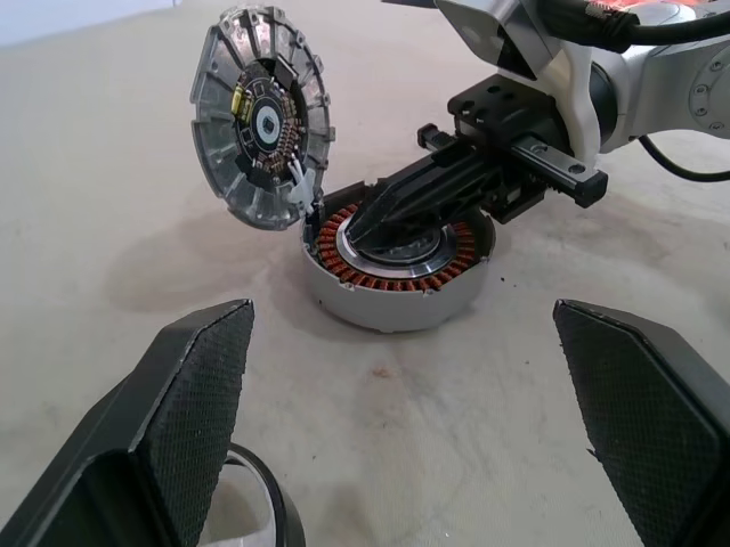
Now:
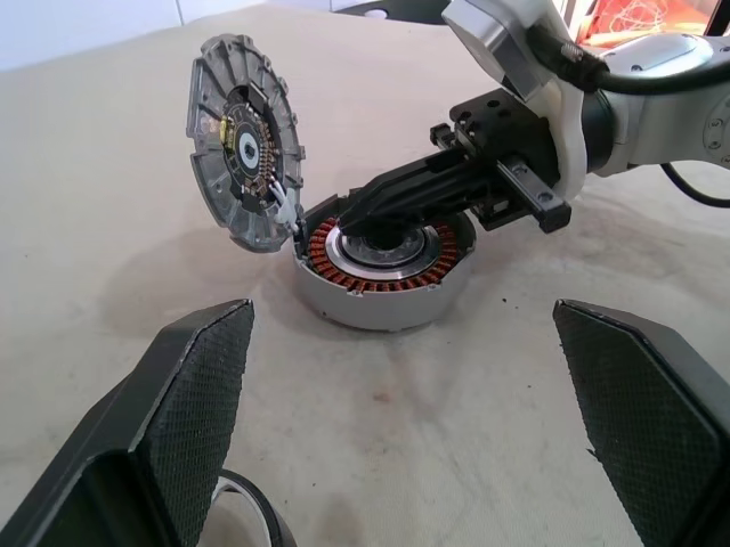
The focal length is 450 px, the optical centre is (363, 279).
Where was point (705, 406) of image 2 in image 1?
on the gripper
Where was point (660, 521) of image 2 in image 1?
on the gripper
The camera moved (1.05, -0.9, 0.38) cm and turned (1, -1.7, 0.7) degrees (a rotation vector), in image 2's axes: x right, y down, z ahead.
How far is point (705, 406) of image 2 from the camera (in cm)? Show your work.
Same point in image 1: it moves with the camera, so can't triangulate
Depth ≈ 6.0 cm
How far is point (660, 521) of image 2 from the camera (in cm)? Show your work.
Same point in image 1: it moves with the camera, so can't triangulate
Depth ≈ 6.6 cm
